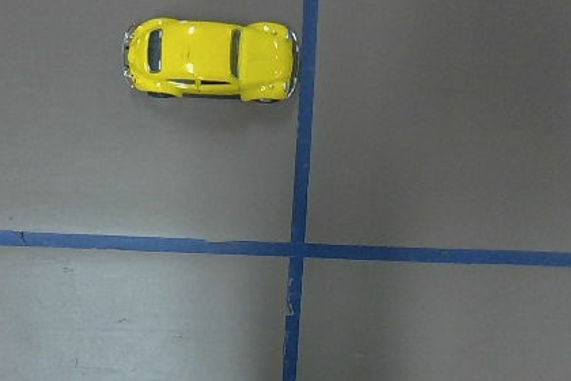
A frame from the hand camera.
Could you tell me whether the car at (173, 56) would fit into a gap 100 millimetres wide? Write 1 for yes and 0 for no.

1

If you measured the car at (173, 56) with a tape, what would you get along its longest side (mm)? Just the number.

113

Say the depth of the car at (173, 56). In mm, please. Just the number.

392

